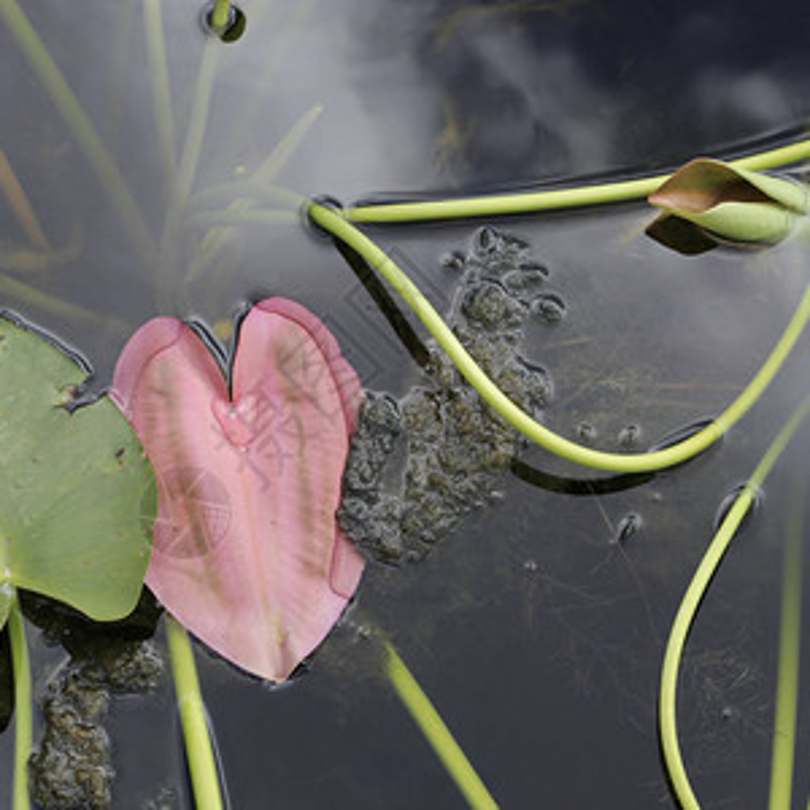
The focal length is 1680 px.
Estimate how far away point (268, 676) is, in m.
0.797
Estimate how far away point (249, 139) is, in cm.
92.7
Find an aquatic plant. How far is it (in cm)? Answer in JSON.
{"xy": [247, 481], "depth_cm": 83.5}
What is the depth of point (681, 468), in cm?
87.5
